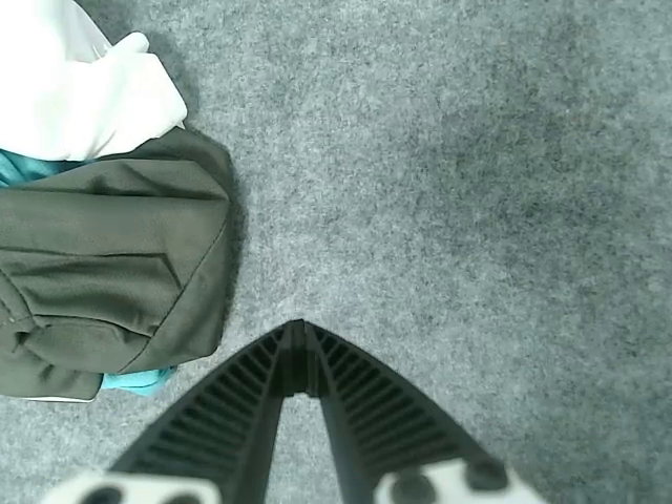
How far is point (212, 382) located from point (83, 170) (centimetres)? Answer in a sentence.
Measured in 3D, the distance from point (212, 382) to point (83, 170) is 13.5 cm.
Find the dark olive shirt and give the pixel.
(106, 264)
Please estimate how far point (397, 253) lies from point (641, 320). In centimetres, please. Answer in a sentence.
The segment joining point (397, 253) and point (641, 320) has a length of 11.3 cm.
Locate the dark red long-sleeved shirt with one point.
This photo doesn't show any dark red long-sleeved shirt.
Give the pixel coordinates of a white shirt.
(74, 85)
